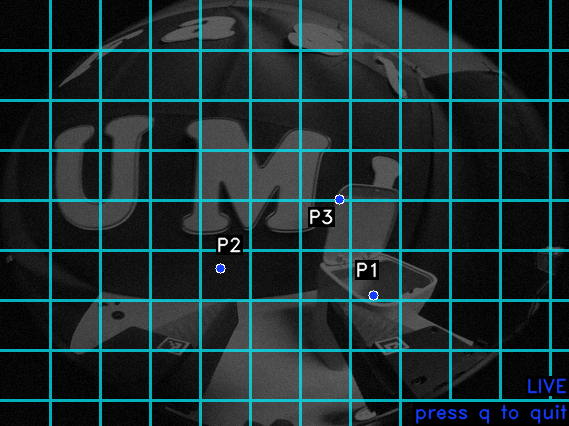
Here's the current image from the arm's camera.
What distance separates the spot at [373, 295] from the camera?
427 mm.
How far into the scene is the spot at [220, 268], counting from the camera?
476 mm.
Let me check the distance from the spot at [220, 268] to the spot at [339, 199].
367 mm.
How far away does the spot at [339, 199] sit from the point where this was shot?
341 mm.
